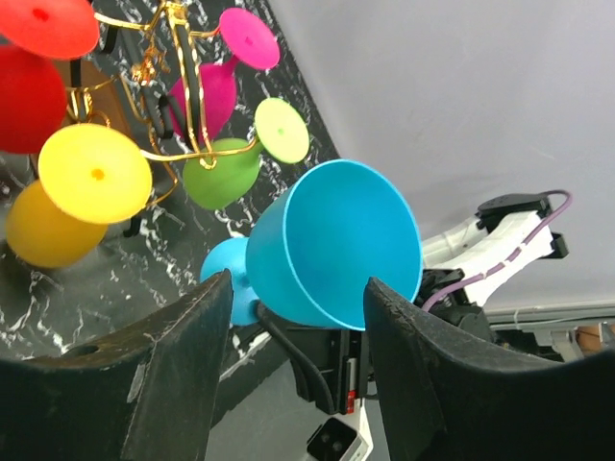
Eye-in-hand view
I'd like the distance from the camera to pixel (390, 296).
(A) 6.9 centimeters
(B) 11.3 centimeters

B

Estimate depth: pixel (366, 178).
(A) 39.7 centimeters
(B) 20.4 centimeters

B

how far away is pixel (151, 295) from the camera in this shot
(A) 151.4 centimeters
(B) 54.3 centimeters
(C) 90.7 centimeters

B

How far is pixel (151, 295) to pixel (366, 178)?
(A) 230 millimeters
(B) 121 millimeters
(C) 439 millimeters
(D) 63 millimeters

C

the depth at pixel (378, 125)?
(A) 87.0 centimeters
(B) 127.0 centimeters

A

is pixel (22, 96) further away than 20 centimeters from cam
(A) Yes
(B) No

A

